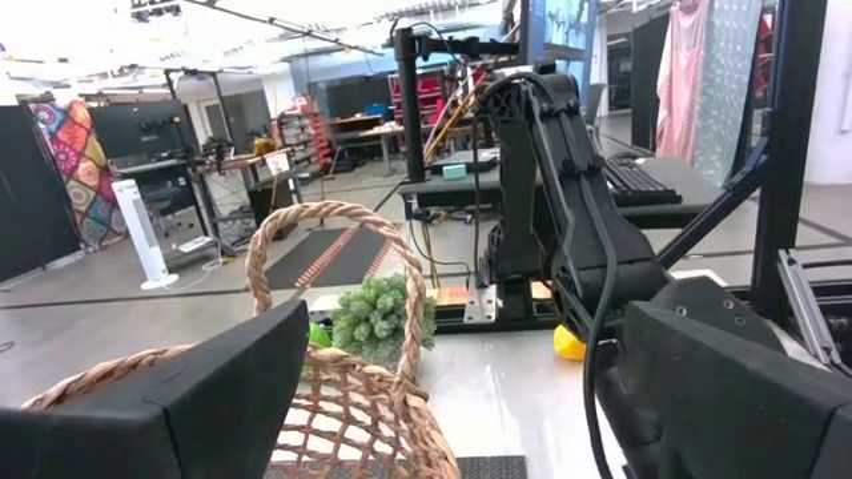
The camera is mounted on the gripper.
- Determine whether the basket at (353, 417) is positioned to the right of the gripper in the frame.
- No.
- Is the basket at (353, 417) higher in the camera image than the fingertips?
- No.
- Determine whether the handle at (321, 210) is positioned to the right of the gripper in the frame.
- No.
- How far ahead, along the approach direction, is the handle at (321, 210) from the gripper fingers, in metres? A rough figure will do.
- Approximately 0.17 m.
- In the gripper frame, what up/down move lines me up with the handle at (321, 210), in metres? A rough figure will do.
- Go 0.02 m down.
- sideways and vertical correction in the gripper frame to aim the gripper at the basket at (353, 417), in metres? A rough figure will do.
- You'd move 0.07 m left and 0.20 m down.
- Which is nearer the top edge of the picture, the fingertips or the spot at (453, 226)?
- The spot at (453, 226) is nearer the top of the picture than the fingertips.
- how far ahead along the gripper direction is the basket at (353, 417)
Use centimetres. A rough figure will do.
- Close to 19 cm.
